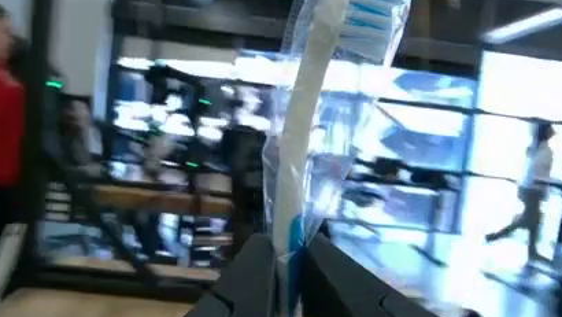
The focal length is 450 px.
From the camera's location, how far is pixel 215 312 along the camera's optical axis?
6.6 centimetres

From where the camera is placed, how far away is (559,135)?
476.4 centimetres

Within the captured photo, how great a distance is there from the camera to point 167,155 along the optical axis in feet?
7.186

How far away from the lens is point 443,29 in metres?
4.712

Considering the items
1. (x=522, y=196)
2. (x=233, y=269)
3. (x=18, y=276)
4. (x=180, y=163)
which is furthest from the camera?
(x=522, y=196)

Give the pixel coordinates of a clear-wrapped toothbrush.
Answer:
(313, 102)

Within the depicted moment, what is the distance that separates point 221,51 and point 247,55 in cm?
24.4

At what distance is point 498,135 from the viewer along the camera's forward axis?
486.1cm

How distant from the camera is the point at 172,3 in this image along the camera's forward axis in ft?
13.638

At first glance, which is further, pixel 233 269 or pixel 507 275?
pixel 507 275

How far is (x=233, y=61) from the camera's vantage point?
4.156 meters

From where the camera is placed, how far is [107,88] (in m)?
3.700

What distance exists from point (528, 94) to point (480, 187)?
1.090 m

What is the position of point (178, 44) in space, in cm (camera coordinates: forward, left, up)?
(408.8, 94.4, 104.2)

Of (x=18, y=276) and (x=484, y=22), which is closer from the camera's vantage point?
(x=18, y=276)

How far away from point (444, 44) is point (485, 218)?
6.151 feet

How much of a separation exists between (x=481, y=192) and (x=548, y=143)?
0.807m

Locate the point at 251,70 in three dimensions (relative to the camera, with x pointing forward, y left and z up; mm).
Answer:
(4176, 282, 811)
